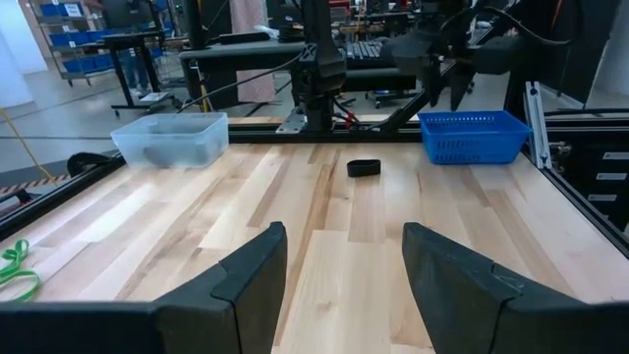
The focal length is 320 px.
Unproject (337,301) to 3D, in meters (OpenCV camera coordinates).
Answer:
(0.018, 0.110, 0.289)

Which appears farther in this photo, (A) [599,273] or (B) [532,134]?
(B) [532,134]

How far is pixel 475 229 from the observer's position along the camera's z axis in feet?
1.195

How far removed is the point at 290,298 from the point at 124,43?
13.816 feet

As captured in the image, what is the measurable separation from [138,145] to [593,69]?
3.796 metres

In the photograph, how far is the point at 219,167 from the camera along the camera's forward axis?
56.3 cm

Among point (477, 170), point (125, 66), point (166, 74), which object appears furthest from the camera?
point (166, 74)

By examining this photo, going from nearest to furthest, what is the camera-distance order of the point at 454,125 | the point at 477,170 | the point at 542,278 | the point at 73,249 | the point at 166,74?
1. the point at 542,278
2. the point at 73,249
3. the point at 477,170
4. the point at 454,125
5. the point at 166,74

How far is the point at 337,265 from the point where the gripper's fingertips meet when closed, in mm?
231

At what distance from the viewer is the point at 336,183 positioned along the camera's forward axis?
0.485 m

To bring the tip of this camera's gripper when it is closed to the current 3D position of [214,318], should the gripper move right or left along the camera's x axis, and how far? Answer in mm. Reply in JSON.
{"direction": "left", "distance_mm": 26}

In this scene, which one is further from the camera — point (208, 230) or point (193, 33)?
point (193, 33)

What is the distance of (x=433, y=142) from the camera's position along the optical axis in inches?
19.29

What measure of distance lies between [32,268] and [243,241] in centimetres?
23.8

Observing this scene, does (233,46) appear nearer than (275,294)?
No

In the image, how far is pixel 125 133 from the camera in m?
0.583

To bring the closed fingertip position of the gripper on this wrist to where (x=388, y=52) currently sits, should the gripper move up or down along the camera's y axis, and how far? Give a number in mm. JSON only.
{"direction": "up", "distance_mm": 206}

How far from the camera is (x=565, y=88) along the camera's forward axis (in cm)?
323.5

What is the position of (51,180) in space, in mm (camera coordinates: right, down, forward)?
(-2085, 4, 2471)

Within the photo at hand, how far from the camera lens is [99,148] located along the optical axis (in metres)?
3.067

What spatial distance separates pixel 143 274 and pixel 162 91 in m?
4.668

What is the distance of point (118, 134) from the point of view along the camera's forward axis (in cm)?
56.7

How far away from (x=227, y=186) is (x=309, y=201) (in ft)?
0.467

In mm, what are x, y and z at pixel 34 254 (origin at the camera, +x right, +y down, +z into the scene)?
(-342, 90, 381)

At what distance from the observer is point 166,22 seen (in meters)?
4.222

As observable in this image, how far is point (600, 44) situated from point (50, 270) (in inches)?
153.85

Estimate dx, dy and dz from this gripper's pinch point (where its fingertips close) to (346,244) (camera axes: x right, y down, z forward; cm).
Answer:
(2.3, 5.3, 24.8)
